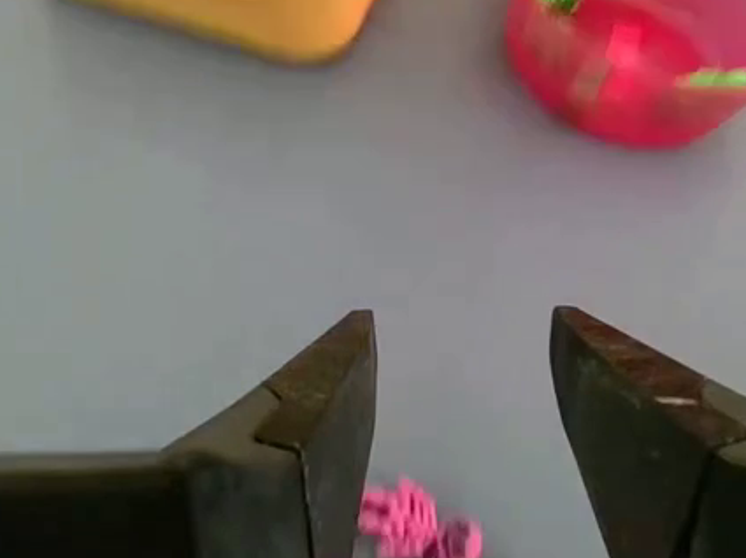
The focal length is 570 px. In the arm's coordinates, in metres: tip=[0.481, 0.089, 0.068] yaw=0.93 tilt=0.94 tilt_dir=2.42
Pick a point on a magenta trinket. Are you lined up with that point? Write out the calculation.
Magenta trinket: pixel (413, 520)
Going straight down, the gripper lands at: (413, 436)
Error right in the picture ~ -0.002 m
Error up in the picture ~ -0.023 m
Picture right, in the arm's axes = (cos(yaw), sin(yaw)) = (cos(0.93), sin(0.93)) = (0.598, 0.802)
Picture up, in the arm's axes = (-sin(yaw), cos(yaw)) = (-0.802, 0.598)
Move = error right * picture right + error up * picture up = -0.002 * (0.598, 0.802) + (-0.023) * (-0.802, 0.598) = (0.017, -0.015) m
New position = tip + move = (0.481, 0.089) + (0.017, -0.015) = (0.498, 0.074) m
Length of the move = sqrt(0.017**2 + (-0.015)**2) = 0.023 m
Lined up (within 0.02 m)? 0.023 >= 0.02, so no
